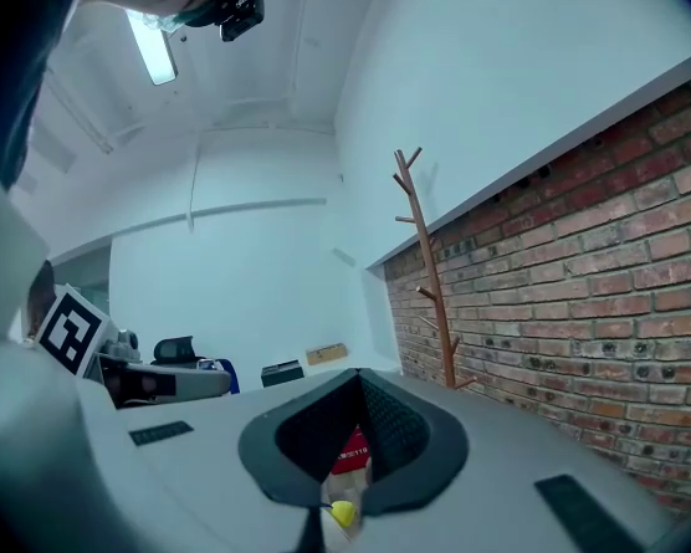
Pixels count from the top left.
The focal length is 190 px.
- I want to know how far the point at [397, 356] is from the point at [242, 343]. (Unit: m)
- That's roughly 1.205 m.
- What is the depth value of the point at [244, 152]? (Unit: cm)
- About 156.4 cm.
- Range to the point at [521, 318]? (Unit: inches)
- Estimated at 18.5 in.
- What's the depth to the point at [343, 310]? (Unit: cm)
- Estimated at 148.4 cm.
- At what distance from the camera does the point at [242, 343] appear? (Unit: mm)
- Estimated at 1289 mm.
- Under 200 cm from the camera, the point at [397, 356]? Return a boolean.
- true
